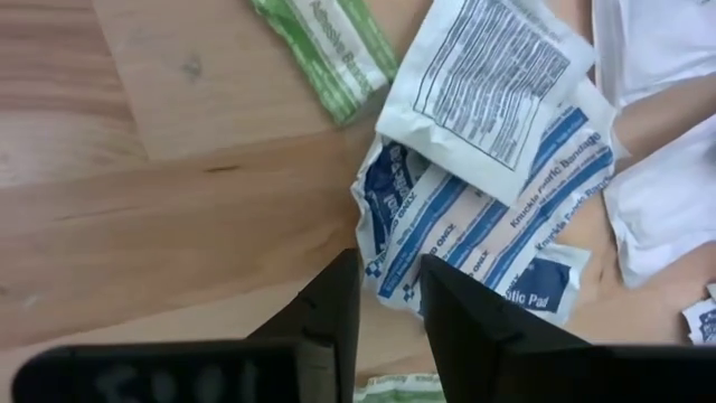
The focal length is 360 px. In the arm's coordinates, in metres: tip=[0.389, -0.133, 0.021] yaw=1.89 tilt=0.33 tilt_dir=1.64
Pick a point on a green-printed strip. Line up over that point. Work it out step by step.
Green-printed strip: at (324, 56)
Where the gripper would land: (392, 265)
Error right in the image ~ -0.015 m
Error up in the image ~ 0.059 m
Image right, in the arm's axes = (cos(yaw), sin(yaw)) = (cos(1.89), sin(1.89)) = (-0.314, 0.949)
Image up, in the arm's axes = (-sin(yaw), cos(yaw)) = (-0.949, -0.314)
Move = error right * image right + error up * image up = -0.015 * (-0.314, 0.949) + 0.059 * (-0.949, -0.314) = (-0.051, -0.033) m
Target = tip + move = (0.389, -0.133) + (-0.051, -0.033) = (0.338, -0.166) m
Distance to move = sqrt((-0.051)**2 + (-0.033)**2) = 0.061 m
Already lined up (within 0.02 m)? 0.061 >= 0.02, so no
